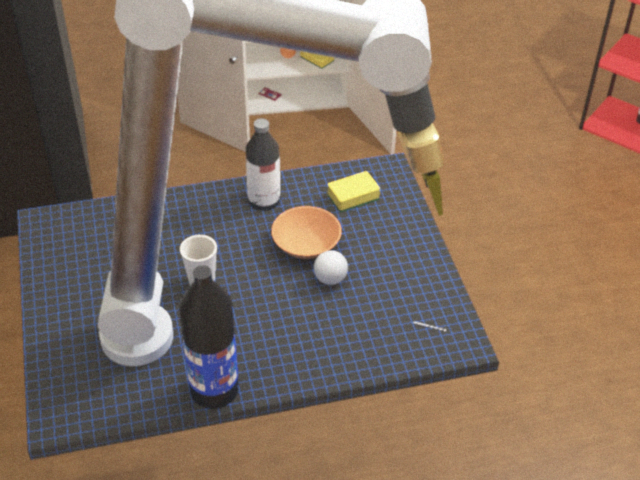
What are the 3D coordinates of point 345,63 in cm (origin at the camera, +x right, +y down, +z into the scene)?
(9.7, -67.2, 385.0)

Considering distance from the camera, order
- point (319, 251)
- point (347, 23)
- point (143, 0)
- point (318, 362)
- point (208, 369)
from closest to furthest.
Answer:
1. point (143, 0)
2. point (347, 23)
3. point (208, 369)
4. point (318, 362)
5. point (319, 251)

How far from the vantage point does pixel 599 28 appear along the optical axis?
171.22 inches

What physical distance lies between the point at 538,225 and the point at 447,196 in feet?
1.097

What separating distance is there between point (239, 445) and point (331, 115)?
1.519m

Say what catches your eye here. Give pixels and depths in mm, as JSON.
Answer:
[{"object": "cup", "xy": [198, 254], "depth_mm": 1990}, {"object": "bowl", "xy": [306, 232], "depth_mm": 2111}]

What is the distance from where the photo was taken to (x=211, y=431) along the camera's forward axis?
288.7 cm

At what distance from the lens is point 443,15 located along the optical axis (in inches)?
173.45

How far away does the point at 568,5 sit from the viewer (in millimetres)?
4473

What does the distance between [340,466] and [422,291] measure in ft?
3.199

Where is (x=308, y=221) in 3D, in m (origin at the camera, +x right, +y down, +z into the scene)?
(-0.024, -0.039, 2.117)

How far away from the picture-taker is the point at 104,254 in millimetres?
2066

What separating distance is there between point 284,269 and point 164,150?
21.89 inches

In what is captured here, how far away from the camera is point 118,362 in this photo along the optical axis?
186.4 cm

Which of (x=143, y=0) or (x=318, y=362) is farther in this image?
(x=318, y=362)

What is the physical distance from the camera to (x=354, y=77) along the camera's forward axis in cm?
380.7

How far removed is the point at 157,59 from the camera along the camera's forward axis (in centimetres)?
141.1

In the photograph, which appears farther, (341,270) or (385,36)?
(341,270)
